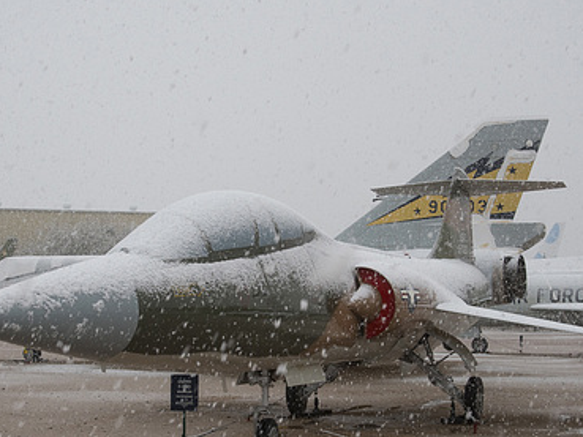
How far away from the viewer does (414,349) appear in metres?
11.4

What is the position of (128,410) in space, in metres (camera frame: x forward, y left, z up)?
(12.28, 2.64, -3.13)

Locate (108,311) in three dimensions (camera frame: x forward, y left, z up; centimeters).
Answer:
(584, 141, -72)

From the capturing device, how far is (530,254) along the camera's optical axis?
66561 millimetres

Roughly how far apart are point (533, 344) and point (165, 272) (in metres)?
32.5

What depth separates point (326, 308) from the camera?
8.34 meters

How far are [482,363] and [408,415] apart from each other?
12.2m

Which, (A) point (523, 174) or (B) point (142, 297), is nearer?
(B) point (142, 297)

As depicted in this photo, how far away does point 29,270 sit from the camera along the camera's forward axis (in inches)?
1015

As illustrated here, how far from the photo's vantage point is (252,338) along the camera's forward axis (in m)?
7.38

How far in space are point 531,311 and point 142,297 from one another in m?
24.4

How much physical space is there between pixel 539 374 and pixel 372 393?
646cm

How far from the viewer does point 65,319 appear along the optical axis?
5.53m

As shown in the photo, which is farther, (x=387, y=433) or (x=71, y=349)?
(x=387, y=433)

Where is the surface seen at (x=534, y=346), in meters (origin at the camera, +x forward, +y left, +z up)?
(34.60, -10.84, -5.73)

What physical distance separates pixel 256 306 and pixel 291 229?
119 centimetres

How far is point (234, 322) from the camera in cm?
712

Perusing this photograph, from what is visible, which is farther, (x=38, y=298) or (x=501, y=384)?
(x=501, y=384)

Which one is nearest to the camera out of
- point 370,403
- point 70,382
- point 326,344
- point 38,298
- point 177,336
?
point 38,298

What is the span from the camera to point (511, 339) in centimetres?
4208

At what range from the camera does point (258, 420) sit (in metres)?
7.98

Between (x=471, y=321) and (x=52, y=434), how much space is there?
5988mm

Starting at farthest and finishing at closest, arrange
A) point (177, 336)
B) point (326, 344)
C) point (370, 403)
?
1. point (370, 403)
2. point (326, 344)
3. point (177, 336)
